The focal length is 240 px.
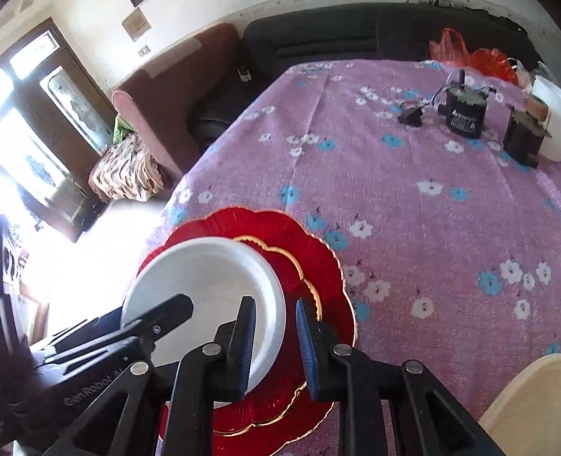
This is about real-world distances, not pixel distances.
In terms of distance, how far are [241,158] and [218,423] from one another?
0.307 metres

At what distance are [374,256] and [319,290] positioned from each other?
0.066 meters

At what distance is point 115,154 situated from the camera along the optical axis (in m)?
1.832

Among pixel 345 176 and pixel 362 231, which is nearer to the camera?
pixel 362 231

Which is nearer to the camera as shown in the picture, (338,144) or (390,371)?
(390,371)

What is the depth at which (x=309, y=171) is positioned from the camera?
27.2 centimetres

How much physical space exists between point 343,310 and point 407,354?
0.069 metres

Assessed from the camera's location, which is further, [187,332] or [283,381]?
[187,332]

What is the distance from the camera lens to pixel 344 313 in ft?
0.445

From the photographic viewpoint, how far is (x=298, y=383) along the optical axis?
0.433 ft

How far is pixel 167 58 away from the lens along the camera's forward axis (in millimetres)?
941

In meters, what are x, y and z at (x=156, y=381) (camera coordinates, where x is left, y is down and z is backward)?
(0.042, 0.051, -0.060)

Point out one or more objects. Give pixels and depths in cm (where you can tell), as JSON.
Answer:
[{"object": "smaller gold-rimmed red plate", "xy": [308, 280], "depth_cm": 16.8}, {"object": "red bag", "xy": [471, 58]}, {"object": "cream plate", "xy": [536, 411]}, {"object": "white jar", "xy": [552, 125]}]

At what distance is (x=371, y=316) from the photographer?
0.166 m

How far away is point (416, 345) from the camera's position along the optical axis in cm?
14.1

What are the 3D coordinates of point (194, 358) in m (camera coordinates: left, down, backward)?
(0.029, 0.044, -0.068)

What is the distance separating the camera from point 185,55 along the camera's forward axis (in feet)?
3.307

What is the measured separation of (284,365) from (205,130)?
4.233ft
